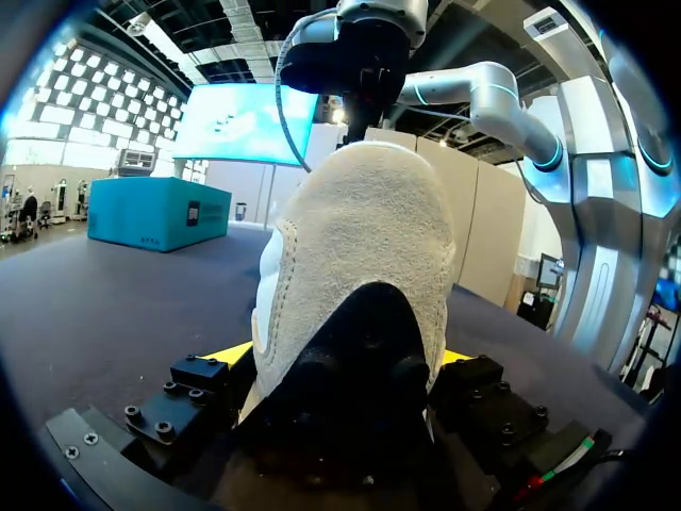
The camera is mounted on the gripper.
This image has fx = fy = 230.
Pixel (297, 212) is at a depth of 7.1 cm.
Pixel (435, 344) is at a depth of 7.1 cm.
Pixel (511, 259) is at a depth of 222.6 cm.
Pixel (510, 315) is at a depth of 30.6 cm.
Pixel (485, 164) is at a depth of 201.9 cm.
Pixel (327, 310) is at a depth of 6.6 cm.
